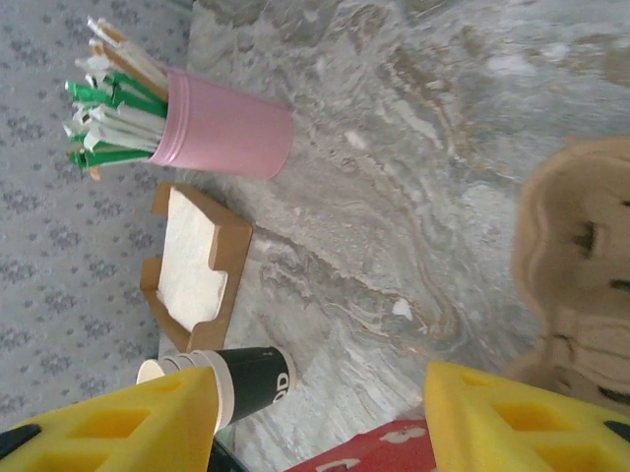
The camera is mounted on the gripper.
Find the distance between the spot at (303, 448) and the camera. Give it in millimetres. 449 mm
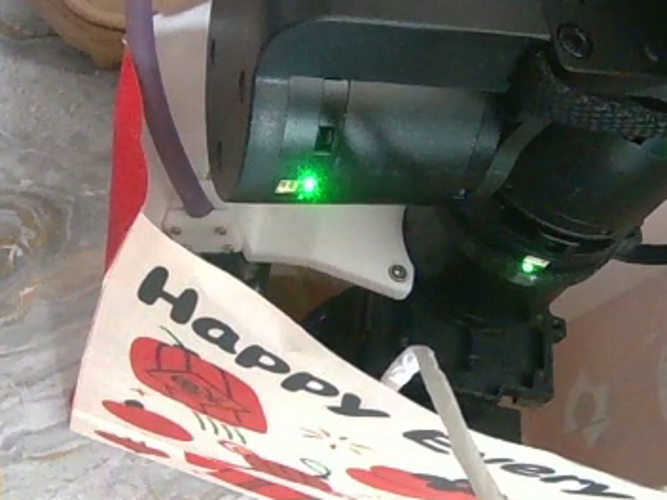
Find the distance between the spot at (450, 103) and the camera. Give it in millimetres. 144 mm
